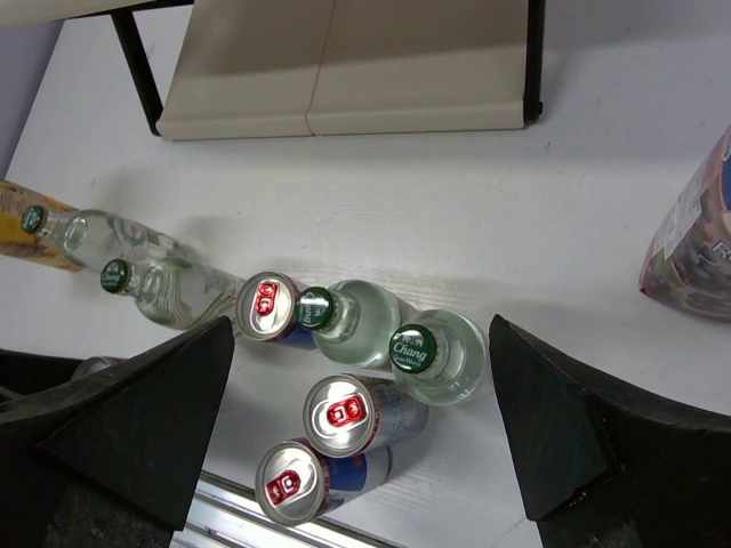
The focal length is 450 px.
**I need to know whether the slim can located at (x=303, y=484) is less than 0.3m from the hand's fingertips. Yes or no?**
yes

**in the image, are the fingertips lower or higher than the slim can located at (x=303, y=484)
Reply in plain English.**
In the image, the fingertips appear higher than the slim can located at (x=303, y=484).

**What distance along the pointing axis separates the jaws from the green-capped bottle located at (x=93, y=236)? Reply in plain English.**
The green-capped bottle located at (x=93, y=236) lies ahead of the gripper tips, along the gripper axis, by 0.216m.

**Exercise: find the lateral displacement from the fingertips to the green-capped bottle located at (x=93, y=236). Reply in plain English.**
The sideways correction needed to align the end effector with the green-capped bottle located at (x=93, y=236) is 0.267m to the left.

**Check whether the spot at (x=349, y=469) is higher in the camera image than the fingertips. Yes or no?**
No.

